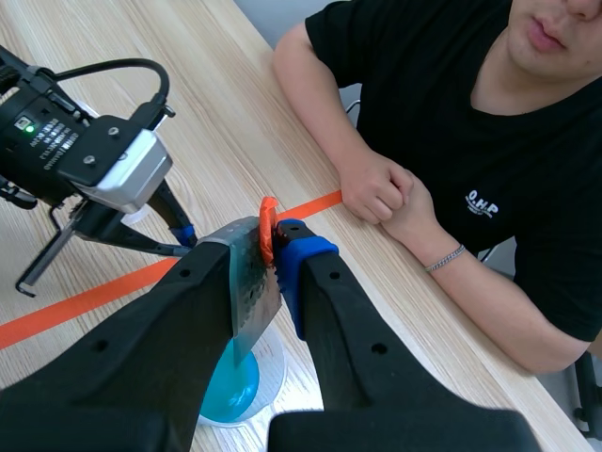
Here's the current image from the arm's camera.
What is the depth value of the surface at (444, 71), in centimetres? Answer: I'd estimate 52.3 cm.
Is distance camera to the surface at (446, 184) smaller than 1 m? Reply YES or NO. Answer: YES.
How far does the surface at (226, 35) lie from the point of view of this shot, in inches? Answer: 26.1 in, roughly.
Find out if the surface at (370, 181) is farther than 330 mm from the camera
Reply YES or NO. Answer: YES.
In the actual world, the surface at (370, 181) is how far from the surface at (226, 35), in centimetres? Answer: Best guess: 39.7 cm.
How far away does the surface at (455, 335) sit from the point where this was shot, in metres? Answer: 0.516 m.
